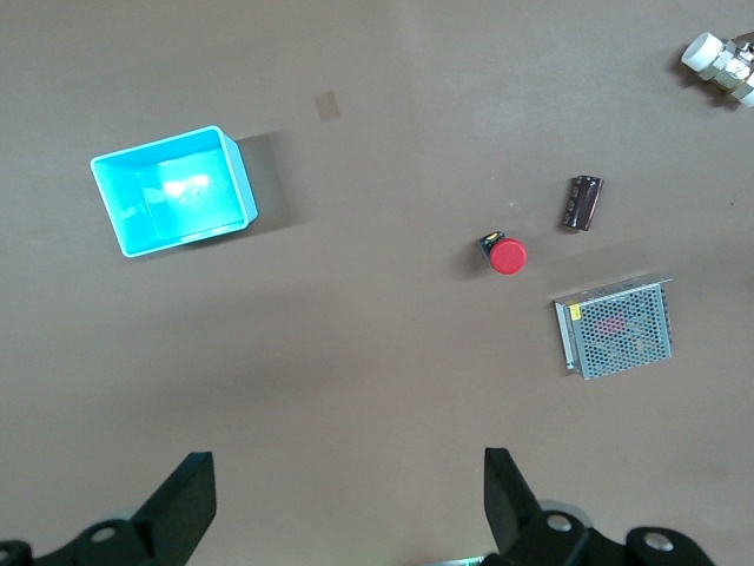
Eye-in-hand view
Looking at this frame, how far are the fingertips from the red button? 37.0 centimetres
